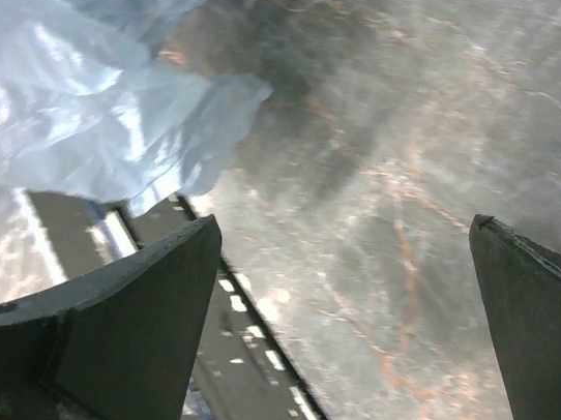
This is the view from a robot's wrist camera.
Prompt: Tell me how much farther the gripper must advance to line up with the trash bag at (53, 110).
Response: 2.7 centimeters.

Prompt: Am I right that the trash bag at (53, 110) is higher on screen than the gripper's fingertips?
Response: Yes.

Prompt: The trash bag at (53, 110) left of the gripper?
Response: Yes.

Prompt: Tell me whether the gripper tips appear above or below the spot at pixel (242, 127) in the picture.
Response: Below.

